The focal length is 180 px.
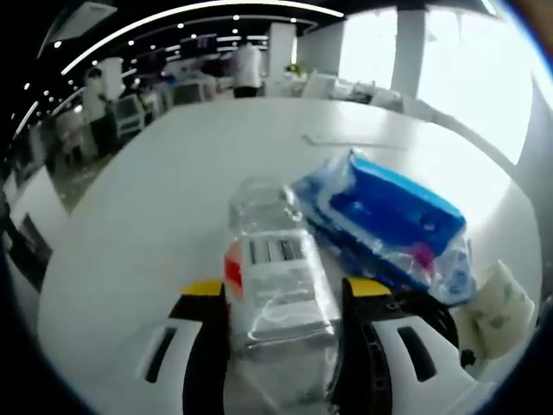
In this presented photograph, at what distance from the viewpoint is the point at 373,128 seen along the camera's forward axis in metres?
0.486

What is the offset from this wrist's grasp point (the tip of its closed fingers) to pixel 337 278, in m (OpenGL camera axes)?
(0.043, -0.008, -0.006)

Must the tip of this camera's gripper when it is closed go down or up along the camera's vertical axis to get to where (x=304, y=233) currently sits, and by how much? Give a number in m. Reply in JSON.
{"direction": "up", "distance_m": 0.034}

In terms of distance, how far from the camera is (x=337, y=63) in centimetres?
328.3

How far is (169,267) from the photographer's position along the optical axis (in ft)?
0.421

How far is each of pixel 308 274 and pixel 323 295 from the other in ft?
0.039

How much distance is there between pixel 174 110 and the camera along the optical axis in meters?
0.616

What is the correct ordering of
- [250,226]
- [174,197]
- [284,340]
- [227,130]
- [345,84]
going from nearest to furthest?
[284,340] → [250,226] → [174,197] → [227,130] → [345,84]

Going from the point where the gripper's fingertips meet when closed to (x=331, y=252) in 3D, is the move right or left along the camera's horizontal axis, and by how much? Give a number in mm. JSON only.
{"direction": "right", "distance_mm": 41}

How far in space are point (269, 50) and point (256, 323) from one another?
18.829ft

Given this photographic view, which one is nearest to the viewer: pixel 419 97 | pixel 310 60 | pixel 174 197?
pixel 174 197

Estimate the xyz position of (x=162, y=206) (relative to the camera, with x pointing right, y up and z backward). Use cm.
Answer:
(-14.5, -0.3, -18.3)

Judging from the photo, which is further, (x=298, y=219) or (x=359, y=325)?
(x=298, y=219)

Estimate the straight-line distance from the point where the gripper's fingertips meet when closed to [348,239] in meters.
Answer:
0.060

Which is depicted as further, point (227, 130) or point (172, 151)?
point (227, 130)

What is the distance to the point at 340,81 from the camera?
2588 mm

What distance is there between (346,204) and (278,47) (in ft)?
18.388

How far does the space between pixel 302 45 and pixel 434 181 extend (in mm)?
5958

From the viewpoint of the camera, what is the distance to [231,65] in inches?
72.79

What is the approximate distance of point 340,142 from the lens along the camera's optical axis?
1.157ft

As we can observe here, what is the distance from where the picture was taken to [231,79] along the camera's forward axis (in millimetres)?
1985

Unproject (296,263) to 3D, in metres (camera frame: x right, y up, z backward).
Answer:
(0.006, -0.028, -0.082)

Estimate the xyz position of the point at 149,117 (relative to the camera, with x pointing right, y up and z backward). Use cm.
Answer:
(-187.0, 119.8, -184.0)

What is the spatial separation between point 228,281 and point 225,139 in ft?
1.026

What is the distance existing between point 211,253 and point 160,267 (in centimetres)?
5.1

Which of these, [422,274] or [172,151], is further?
[172,151]

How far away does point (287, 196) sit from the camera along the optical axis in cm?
13.0
